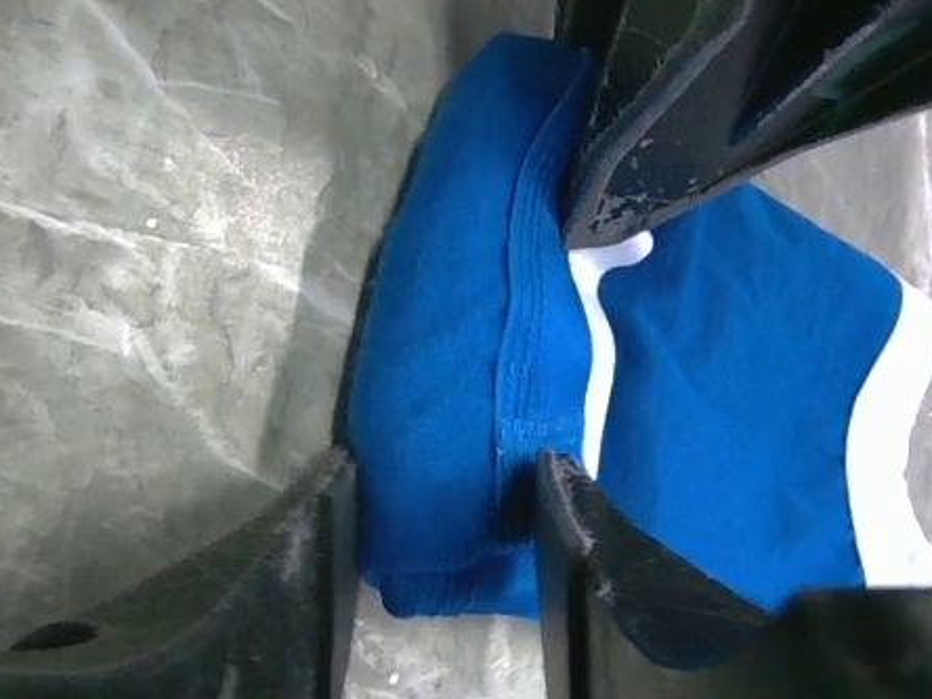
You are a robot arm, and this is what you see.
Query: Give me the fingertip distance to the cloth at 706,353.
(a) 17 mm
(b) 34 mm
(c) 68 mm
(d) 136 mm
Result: (c) 68 mm
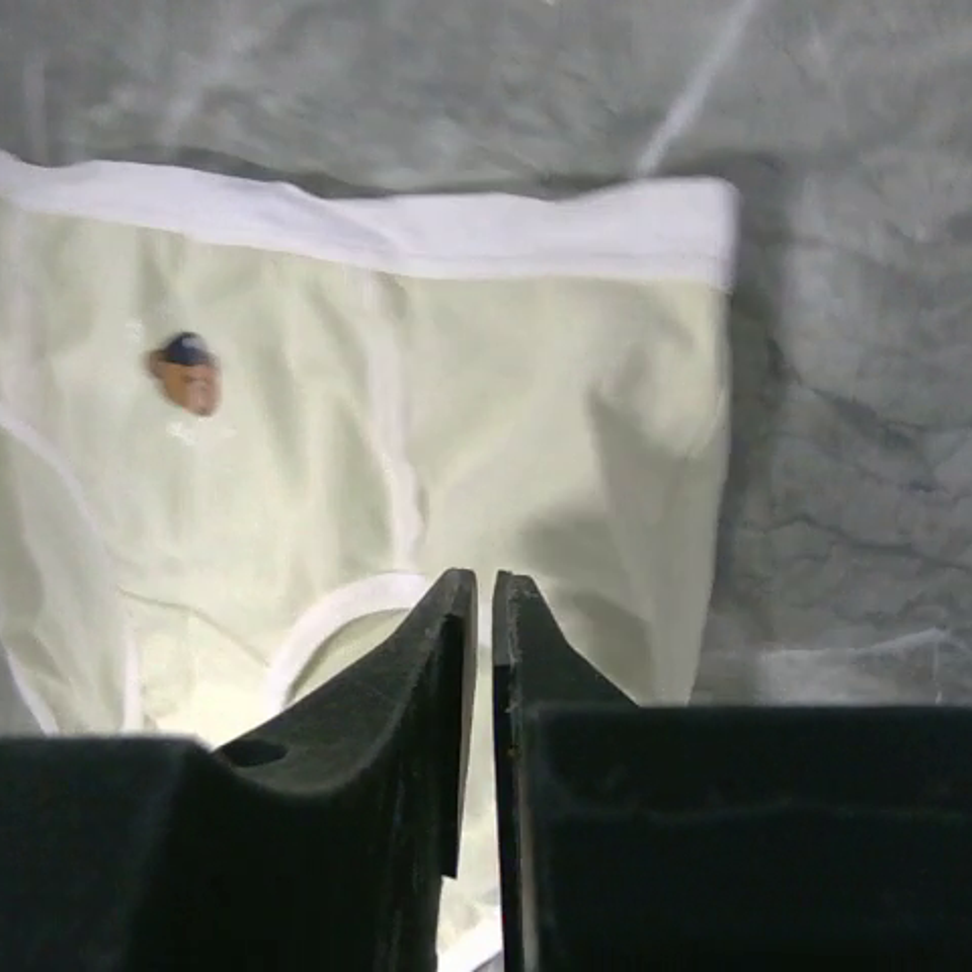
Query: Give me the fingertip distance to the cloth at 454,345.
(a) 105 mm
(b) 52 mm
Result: (b) 52 mm
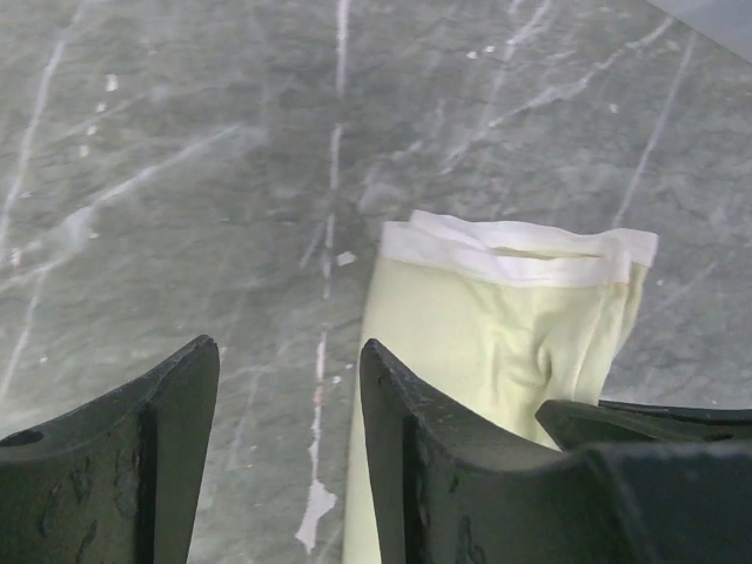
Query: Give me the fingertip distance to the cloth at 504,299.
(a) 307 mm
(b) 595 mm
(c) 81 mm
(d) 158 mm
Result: (d) 158 mm
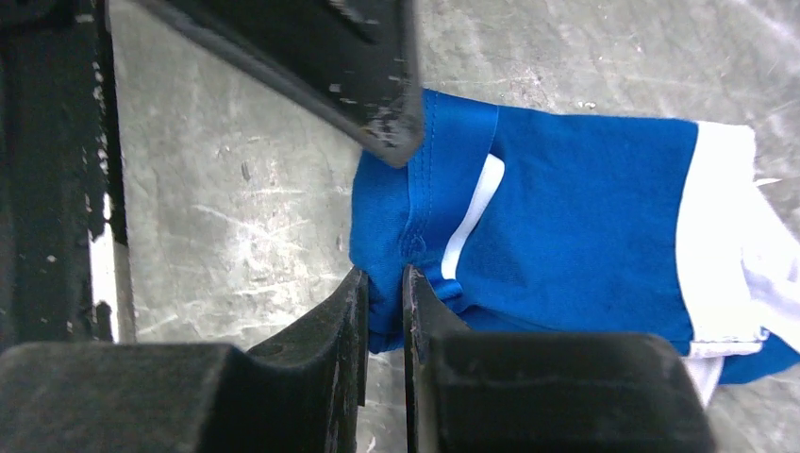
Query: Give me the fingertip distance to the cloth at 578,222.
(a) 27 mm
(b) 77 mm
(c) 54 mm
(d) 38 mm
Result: (b) 77 mm
